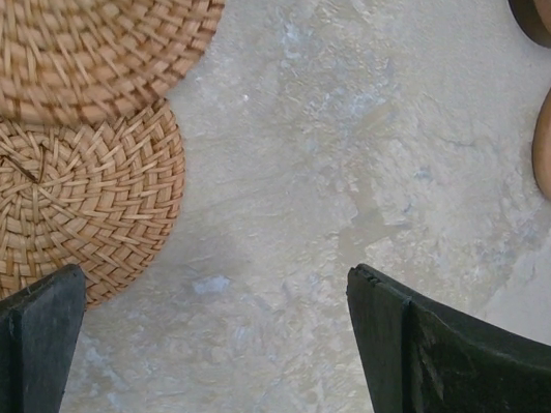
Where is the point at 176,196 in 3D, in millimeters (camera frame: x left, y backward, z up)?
(36, -161, 4)

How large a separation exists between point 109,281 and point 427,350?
107 mm

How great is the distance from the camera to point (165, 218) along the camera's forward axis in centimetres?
16.1

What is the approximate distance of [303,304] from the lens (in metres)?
0.211

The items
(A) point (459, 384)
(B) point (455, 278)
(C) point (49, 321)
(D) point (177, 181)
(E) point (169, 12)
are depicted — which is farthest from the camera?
(B) point (455, 278)

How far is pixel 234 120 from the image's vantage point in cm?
16.9

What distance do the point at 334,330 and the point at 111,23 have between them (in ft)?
0.553

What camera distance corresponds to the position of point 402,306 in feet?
0.358

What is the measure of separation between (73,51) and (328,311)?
0.158 metres

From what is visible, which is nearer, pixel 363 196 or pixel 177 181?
pixel 177 181

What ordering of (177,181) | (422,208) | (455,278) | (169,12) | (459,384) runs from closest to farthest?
(459,384)
(169,12)
(177,181)
(422,208)
(455,278)

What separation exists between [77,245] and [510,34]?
0.729ft

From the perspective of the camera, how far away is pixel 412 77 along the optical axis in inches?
8.25

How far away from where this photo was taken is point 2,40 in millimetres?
116

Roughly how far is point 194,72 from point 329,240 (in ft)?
0.318

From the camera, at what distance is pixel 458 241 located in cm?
25.7

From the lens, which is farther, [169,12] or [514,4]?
[514,4]

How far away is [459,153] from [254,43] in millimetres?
128

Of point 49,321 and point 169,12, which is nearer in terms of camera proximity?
point 49,321

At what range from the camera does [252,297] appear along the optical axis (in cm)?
19.4

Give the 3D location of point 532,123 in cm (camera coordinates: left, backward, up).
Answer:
(-13.8, -26.3, 4.4)

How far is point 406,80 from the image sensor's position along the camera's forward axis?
0.208 metres

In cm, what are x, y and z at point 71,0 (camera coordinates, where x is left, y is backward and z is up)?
(5.9, -12.7, 6.0)
